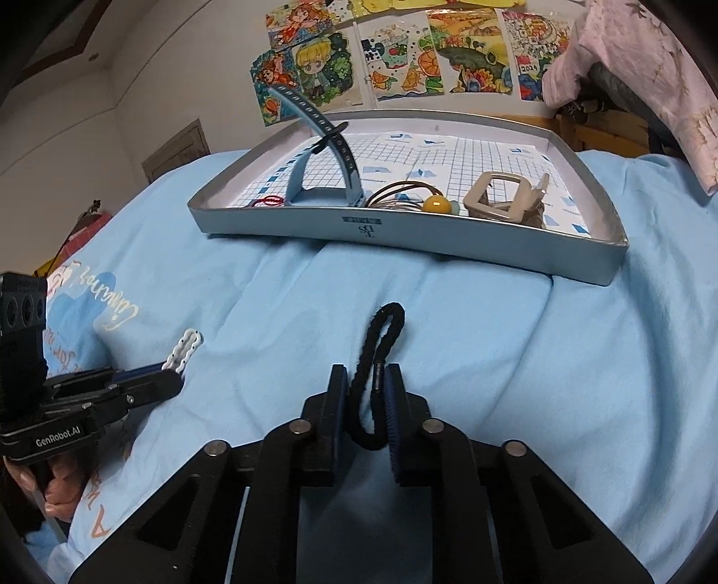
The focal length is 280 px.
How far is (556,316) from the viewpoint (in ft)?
0.39

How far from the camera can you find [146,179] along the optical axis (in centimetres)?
158.7

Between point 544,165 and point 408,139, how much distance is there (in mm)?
165

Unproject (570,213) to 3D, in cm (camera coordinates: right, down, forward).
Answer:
(16.8, -7.2, 16.7)

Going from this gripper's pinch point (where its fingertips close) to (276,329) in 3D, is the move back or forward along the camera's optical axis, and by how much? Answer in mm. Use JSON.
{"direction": "forward", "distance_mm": 21}

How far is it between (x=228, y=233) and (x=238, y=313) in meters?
0.09

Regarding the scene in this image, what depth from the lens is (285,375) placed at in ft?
0.40

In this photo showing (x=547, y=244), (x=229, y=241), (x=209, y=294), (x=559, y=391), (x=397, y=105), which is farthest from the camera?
(x=397, y=105)

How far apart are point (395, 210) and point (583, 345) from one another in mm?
124

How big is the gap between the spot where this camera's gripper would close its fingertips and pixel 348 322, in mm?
29

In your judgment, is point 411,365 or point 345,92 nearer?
point 411,365

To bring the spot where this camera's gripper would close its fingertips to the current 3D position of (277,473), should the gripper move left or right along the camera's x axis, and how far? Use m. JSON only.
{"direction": "left", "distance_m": 0.022}

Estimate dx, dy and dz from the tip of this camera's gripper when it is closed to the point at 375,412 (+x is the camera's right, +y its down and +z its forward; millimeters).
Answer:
(5, 7, -25)

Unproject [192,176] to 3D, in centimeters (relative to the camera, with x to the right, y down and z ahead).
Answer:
(-23.2, -17.5, 29.9)

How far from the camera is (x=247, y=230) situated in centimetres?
20.7

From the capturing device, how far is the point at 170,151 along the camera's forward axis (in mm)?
1335

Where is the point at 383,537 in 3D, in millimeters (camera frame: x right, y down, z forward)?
(8, 87, 75)

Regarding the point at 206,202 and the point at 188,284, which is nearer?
the point at 188,284

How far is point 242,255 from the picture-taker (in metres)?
0.21

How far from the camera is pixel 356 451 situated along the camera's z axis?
3.90 inches

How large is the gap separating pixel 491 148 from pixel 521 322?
0.25 metres

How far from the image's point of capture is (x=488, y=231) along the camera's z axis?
13.4 cm

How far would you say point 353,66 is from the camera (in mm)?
768

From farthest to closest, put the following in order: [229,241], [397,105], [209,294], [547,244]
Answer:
1. [397,105]
2. [229,241]
3. [209,294]
4. [547,244]

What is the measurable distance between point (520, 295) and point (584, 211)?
12.5 centimetres

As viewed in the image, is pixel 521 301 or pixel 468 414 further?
pixel 521 301

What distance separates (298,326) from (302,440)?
81mm
